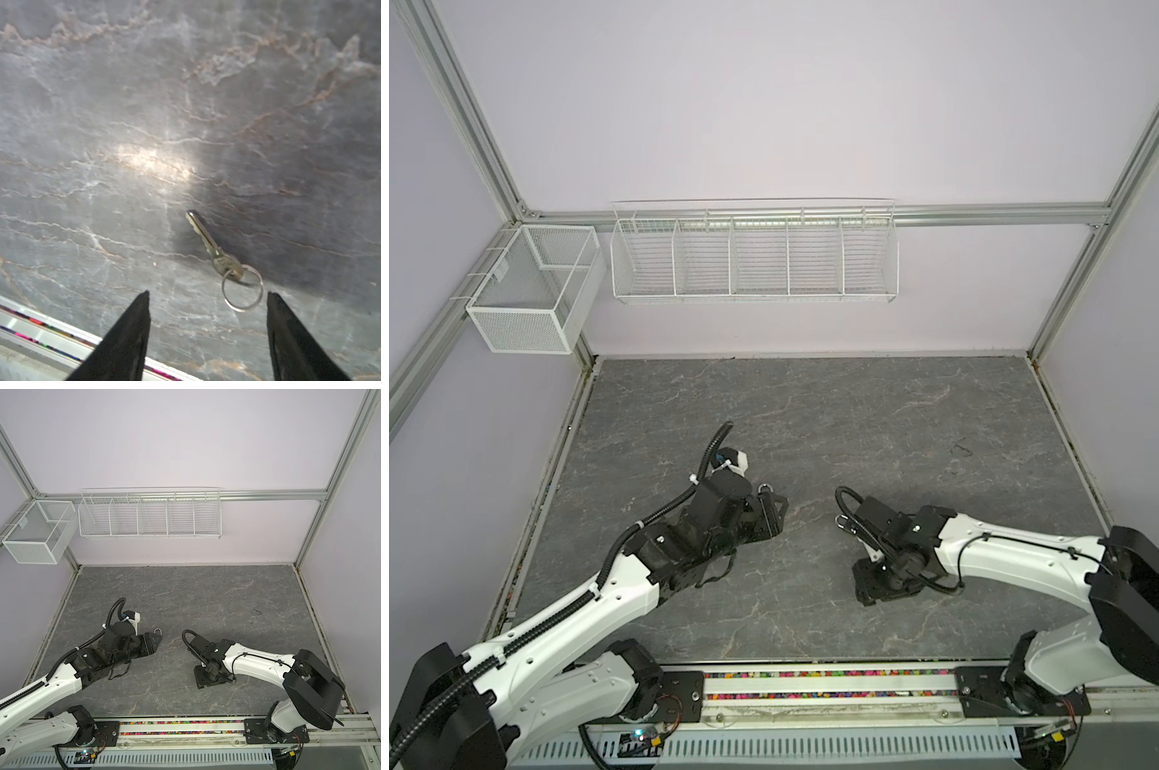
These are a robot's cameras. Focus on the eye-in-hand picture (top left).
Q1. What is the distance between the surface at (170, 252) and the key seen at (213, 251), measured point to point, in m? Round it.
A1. 0.02

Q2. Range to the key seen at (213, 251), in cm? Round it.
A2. 11

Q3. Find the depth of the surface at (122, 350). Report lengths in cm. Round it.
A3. 7

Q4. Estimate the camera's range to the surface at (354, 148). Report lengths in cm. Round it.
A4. 7

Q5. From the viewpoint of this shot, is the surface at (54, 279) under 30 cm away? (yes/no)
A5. Yes

